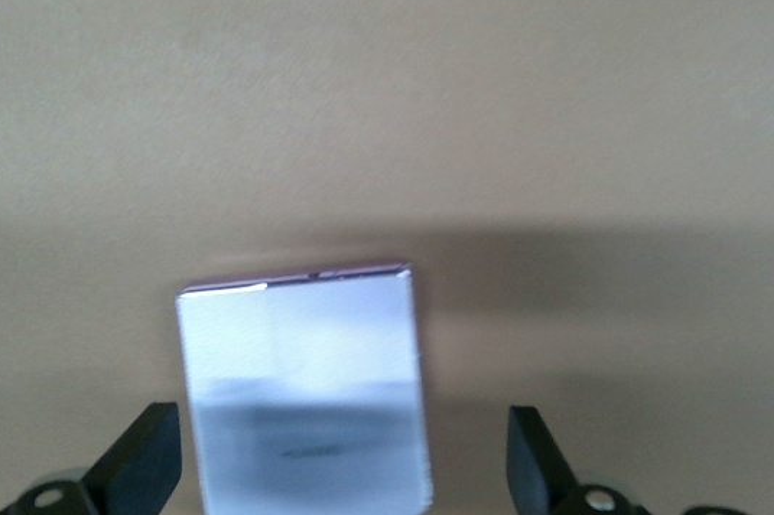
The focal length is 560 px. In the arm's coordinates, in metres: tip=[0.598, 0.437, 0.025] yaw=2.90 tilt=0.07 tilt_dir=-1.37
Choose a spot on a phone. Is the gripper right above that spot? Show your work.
Phone: at (303, 365)
Spot straight below the gripper: (352, 407)
Offset right in the picture ≈ -0.015 m
Offset up in the picture ≈ 0.014 m
Picture right, in the arm's axes = (cos(yaw), sin(yaw)) = (cos(2.90), sin(2.90)) = (-0.971, 0.239)
Picture up, in the arm's axes = (-sin(yaw), cos(yaw)) = (-0.239, -0.971)
Move = offset right × picture right + offset up × picture up = -0.015 × (-0.971, 0.239) + 0.014 × (-0.239, -0.971) = (0.011, -0.017) m
New position = tip + move = (0.598, 0.437) + (0.011, -0.017) = (0.609, 0.420) m
Length of the move = √(0.011² + (-0.017)²) = 0.02025 m
Lined up (within 0.02 m)? 0.02025 ≥ 0.02, so no
